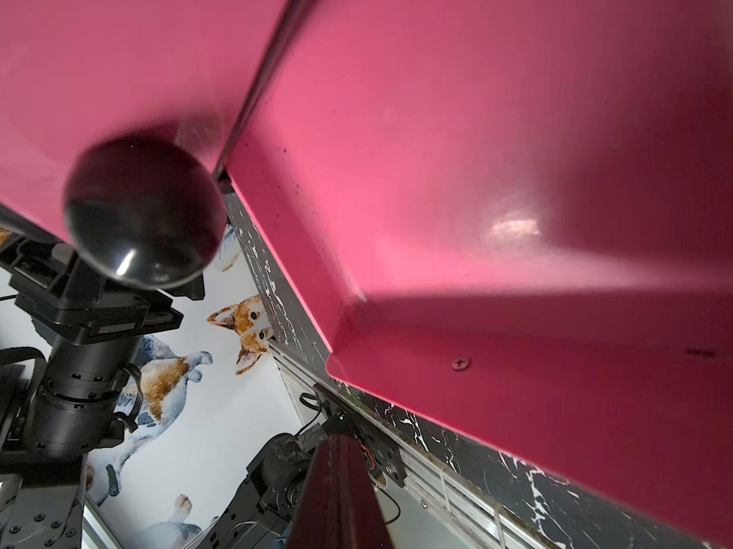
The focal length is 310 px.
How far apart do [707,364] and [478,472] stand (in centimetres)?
24.5

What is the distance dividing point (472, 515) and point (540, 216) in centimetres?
33.1

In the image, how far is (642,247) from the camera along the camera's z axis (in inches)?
3.06

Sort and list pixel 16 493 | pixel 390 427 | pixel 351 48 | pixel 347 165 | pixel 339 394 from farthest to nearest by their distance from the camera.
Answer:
pixel 339 394
pixel 390 427
pixel 16 493
pixel 347 165
pixel 351 48

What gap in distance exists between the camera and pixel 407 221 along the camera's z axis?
113mm

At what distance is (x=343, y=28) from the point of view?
0.084 m

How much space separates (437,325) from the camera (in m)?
0.139

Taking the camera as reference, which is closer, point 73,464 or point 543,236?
point 543,236

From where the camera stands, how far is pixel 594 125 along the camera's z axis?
6.8 centimetres

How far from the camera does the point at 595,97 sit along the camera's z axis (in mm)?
65

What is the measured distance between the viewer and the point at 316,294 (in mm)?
157

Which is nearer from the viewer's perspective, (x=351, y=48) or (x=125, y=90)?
(x=125, y=90)

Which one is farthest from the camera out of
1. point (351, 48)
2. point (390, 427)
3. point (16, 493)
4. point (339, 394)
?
point (339, 394)

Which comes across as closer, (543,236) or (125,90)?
(125,90)

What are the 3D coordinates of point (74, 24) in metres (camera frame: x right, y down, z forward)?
(-0.045, -0.036, 0.044)

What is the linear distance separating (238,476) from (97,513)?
261 mm

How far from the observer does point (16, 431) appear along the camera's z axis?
0.697 feet

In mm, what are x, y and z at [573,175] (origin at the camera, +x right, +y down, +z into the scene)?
(47, -21, 77)

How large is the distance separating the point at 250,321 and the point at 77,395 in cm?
45.9

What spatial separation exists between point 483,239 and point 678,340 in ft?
0.167

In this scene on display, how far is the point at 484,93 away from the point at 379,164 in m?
0.038

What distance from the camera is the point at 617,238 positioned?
0.262 ft

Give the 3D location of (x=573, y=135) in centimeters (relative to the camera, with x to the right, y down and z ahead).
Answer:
(4.4, -2.8, 7.1)
